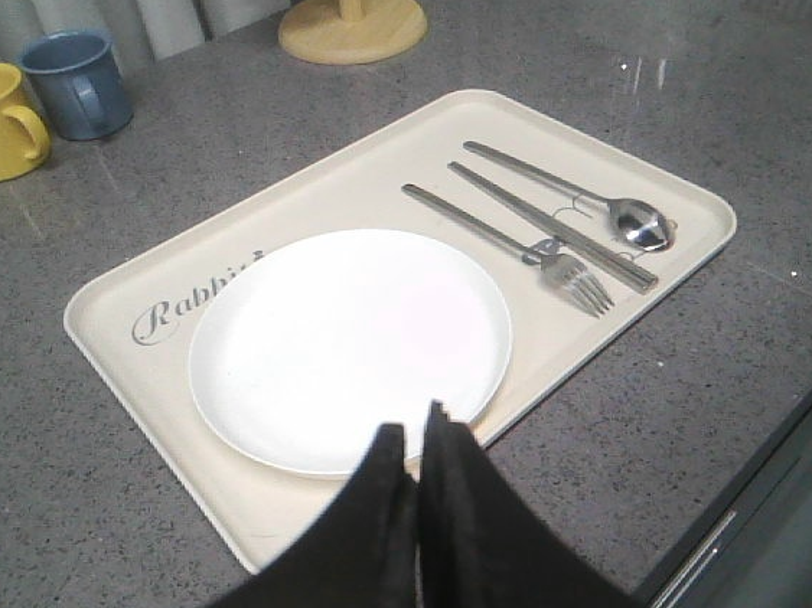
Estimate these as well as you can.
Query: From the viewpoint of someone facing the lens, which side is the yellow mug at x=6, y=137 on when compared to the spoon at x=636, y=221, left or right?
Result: right
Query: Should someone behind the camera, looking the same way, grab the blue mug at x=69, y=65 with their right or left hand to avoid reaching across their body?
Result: left
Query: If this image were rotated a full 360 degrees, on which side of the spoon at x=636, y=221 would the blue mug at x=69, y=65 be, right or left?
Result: left
